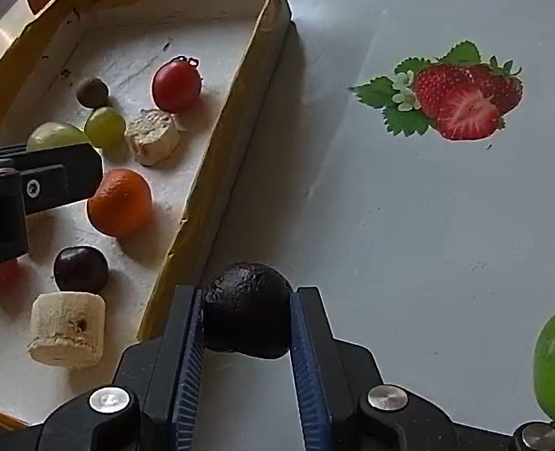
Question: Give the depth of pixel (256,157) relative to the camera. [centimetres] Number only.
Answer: 27.6

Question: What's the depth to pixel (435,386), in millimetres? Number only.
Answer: 189

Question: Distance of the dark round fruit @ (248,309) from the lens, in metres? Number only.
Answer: 0.121

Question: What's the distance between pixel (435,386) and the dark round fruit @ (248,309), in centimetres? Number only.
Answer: 10.6

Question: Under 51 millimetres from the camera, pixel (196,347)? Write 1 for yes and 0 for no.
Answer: 0

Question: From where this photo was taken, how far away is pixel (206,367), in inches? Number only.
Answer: 8.6

